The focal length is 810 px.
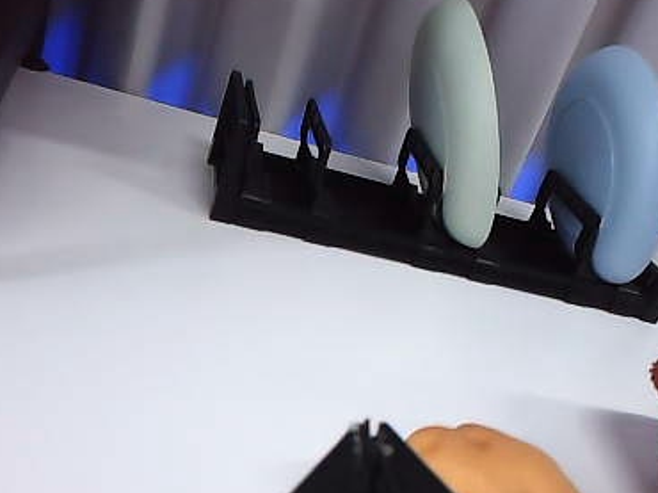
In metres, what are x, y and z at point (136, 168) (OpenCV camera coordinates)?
(-0.145, -0.059, 0.623)

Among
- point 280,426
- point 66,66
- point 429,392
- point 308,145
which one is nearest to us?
point 280,426

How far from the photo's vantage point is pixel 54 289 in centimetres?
45.3

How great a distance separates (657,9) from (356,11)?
12.59 inches

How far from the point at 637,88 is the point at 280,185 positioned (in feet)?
0.930

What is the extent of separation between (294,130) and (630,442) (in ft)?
1.466

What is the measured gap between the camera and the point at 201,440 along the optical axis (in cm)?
38.5

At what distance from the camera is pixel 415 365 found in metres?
0.507

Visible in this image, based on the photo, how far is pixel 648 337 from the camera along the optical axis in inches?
26.09

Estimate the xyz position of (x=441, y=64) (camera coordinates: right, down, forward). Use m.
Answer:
(0.081, -0.129, 0.579)

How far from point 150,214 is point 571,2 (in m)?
0.481

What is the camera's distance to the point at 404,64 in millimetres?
787

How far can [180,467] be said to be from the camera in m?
0.366

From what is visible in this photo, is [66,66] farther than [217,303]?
Yes

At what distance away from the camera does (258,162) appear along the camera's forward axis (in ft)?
2.149

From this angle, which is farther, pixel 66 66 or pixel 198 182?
pixel 66 66

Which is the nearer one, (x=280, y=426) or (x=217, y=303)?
(x=280, y=426)

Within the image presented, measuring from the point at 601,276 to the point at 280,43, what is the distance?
0.358m

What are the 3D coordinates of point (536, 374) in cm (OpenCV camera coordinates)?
(14.3, 8.8, 54.7)

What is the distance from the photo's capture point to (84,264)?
0.485 meters

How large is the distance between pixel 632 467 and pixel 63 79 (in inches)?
22.18

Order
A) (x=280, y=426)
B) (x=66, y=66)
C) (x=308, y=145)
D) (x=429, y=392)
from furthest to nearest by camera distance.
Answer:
(x=66, y=66) → (x=308, y=145) → (x=429, y=392) → (x=280, y=426)

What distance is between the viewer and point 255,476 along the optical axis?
0.376 metres
